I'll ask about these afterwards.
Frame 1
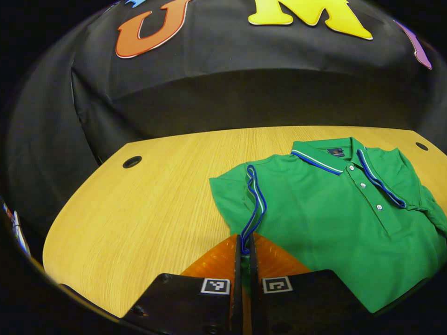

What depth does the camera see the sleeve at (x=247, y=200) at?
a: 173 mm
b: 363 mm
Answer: a
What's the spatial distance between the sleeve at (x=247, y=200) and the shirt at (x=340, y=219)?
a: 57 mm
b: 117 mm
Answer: b
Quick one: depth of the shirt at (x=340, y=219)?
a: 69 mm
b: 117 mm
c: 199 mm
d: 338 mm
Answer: b
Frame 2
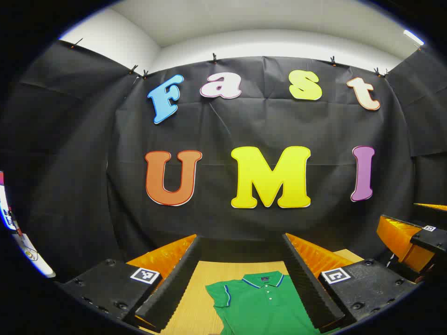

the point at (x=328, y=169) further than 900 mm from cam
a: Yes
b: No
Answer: b
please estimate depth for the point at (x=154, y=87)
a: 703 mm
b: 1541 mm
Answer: a
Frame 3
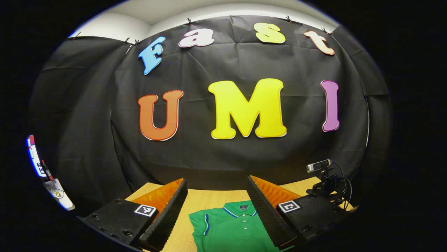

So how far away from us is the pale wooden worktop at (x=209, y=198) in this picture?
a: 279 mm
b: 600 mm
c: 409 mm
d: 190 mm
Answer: c
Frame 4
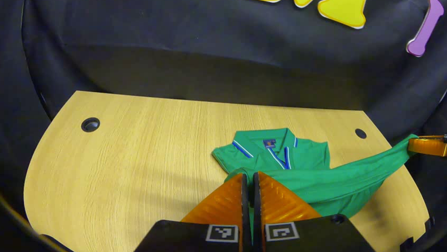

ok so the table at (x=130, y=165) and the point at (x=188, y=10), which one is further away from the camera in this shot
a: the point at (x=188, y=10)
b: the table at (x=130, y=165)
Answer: b
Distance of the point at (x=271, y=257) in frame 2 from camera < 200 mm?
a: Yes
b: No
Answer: b
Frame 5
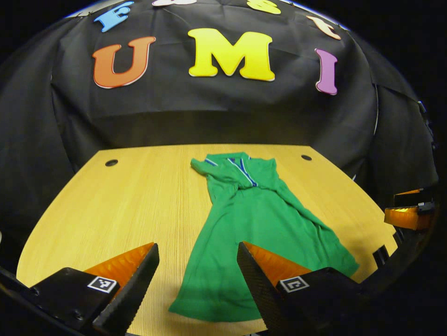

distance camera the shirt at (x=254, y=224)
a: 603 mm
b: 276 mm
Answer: b
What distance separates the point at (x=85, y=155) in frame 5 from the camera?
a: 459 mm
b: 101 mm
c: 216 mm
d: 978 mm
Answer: a
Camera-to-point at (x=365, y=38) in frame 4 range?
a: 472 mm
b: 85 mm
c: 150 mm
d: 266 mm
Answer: d
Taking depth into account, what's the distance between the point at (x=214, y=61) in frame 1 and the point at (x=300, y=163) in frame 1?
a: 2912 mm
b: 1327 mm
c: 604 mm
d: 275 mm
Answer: d
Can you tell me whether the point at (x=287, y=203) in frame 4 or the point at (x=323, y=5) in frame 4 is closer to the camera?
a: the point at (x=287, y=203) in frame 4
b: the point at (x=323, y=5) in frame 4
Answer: a
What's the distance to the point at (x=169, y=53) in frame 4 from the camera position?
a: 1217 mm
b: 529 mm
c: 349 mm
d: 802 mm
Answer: c
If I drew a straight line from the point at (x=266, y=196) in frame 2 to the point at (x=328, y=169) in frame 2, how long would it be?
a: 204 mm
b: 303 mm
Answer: b
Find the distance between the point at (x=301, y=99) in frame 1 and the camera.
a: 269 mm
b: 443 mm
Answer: a
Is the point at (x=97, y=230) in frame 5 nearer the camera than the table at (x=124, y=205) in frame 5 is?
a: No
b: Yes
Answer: b
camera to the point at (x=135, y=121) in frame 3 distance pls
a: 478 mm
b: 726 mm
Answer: a
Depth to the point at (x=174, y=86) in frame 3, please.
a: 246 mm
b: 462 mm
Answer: b
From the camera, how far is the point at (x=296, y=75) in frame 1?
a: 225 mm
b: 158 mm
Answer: a
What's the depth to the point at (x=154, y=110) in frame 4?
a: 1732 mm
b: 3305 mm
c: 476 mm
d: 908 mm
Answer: c
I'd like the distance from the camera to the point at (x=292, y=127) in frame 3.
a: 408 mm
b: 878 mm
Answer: a
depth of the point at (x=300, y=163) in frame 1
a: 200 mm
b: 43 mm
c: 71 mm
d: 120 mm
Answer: a
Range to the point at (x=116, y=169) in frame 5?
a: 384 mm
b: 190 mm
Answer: a
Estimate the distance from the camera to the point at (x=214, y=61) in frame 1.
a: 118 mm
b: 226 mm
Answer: b
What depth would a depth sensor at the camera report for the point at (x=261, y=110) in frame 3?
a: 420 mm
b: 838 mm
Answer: a
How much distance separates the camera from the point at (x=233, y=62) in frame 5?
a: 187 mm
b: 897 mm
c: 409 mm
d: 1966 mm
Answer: c
